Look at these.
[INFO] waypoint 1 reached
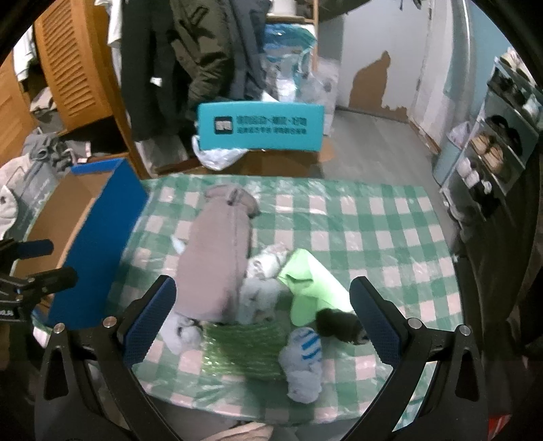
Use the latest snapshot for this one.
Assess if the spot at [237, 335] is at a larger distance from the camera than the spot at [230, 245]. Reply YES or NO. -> NO
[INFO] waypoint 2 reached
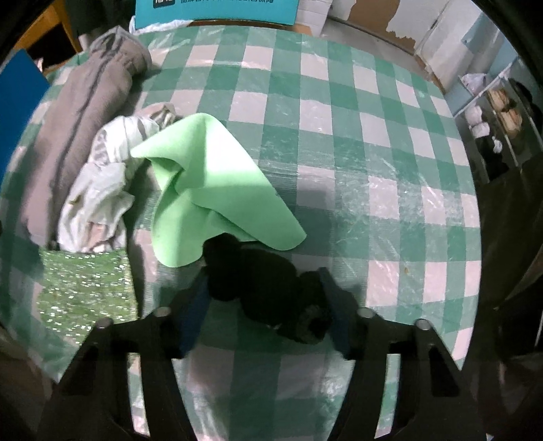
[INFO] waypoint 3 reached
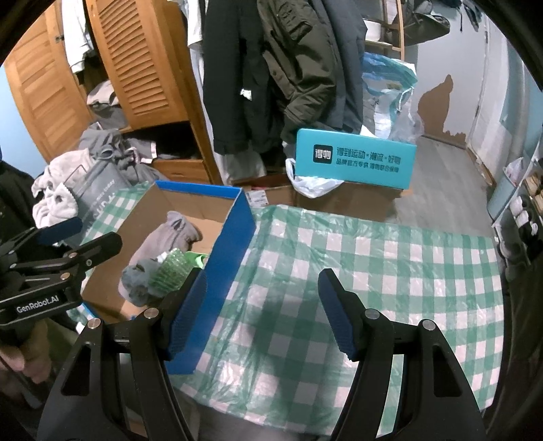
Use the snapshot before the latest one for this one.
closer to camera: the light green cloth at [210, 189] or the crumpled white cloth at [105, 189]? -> crumpled white cloth
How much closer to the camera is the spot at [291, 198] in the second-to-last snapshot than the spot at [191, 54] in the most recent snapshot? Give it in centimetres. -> 35.4
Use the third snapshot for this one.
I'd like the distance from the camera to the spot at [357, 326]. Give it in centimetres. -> 6.6
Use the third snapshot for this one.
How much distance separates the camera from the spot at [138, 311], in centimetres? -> 33.5
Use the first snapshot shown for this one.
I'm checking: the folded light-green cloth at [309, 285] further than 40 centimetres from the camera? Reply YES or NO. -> NO
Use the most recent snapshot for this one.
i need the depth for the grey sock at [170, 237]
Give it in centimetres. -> 37.6
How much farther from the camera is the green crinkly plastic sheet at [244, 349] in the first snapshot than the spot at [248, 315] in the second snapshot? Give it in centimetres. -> 10.8
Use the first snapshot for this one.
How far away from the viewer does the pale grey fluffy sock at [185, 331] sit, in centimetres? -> 21.7
